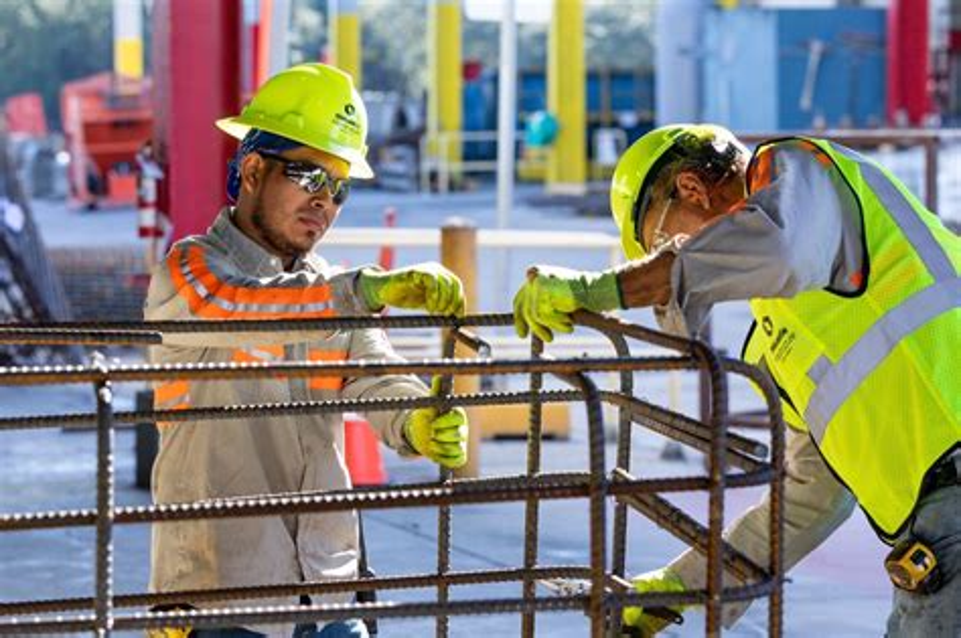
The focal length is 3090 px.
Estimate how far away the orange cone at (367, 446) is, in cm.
1418.0
